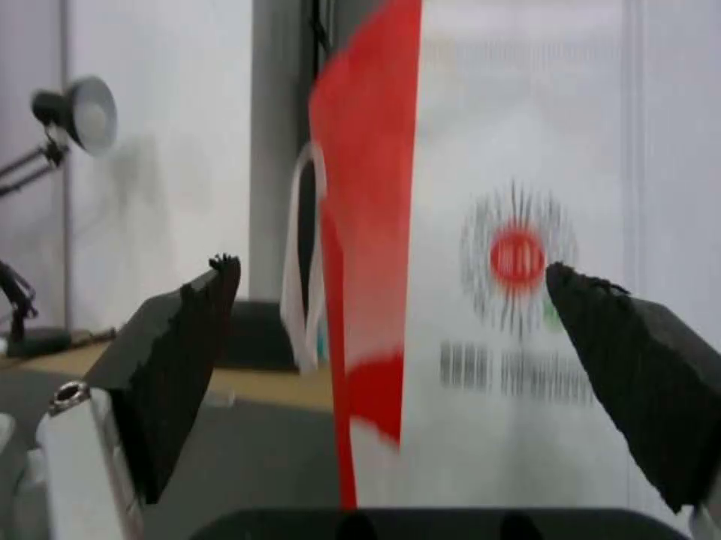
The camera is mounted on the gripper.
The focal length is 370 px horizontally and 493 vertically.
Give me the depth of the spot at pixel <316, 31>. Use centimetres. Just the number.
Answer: 92.0
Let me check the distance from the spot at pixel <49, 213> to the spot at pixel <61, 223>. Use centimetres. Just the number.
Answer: 3.8
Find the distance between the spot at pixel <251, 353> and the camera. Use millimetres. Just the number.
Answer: 722
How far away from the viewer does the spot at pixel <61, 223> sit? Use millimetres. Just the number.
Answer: 963
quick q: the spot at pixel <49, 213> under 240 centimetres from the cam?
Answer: yes
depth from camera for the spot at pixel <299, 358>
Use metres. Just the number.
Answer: 0.739
